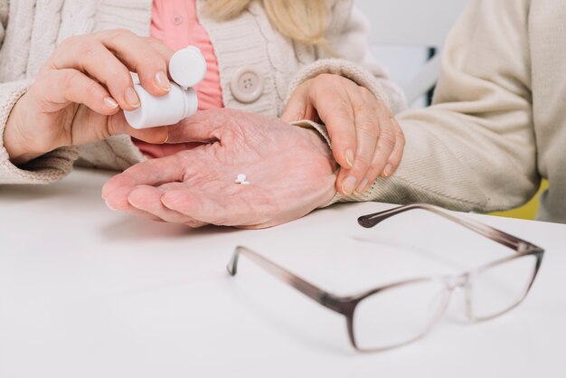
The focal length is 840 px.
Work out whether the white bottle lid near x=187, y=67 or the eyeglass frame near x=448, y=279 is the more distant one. white bottle lid
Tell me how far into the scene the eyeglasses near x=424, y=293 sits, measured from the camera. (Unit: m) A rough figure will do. 0.54
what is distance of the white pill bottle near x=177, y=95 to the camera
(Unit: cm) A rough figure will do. 61
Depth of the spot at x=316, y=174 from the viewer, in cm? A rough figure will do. 70
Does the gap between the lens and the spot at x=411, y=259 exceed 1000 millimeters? No.
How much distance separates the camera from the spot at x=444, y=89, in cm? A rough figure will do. 91
